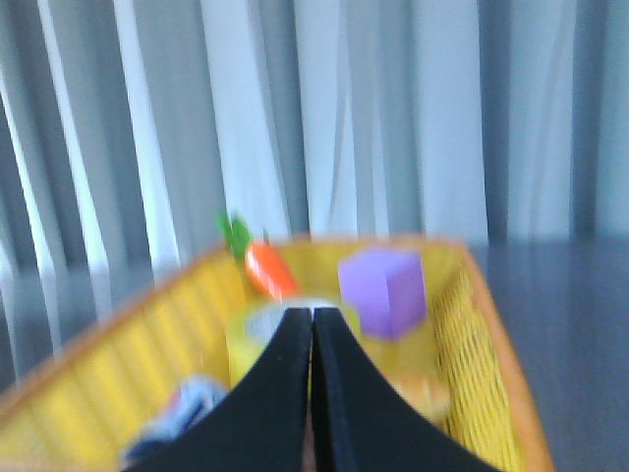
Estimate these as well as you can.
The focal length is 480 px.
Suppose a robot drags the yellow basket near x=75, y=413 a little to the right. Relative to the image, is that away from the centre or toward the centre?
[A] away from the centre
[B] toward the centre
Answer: [B]
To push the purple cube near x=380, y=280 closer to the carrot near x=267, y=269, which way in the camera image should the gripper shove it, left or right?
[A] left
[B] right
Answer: [A]
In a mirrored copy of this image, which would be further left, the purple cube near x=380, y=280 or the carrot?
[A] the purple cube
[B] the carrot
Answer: [A]
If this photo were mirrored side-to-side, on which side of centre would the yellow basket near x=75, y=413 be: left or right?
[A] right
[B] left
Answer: [A]
